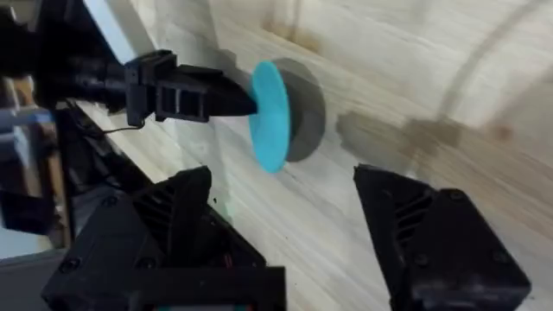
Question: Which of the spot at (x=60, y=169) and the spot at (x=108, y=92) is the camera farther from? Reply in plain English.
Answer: Comparing the spot at (x=108, y=92) and the spot at (x=60, y=169), the more distant object is the spot at (x=60, y=169).

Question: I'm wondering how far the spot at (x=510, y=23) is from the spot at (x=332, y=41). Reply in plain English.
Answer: The spot at (x=510, y=23) lies at a distance from the spot at (x=332, y=41) of about 13.3 cm.

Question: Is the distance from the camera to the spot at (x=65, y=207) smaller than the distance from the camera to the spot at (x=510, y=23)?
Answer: No.

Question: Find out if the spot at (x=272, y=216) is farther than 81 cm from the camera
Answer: No.

